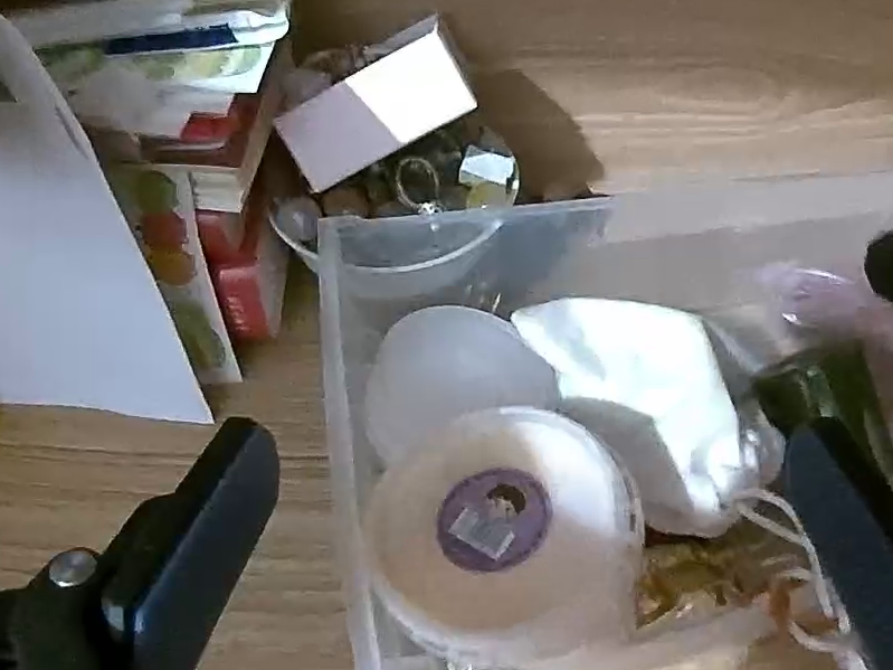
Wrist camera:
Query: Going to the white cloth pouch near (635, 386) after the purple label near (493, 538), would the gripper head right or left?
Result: right
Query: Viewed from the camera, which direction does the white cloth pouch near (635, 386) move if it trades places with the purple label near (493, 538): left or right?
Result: left
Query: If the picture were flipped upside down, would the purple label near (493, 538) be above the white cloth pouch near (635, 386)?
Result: yes
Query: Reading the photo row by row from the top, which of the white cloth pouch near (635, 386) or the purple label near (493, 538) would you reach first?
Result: the white cloth pouch
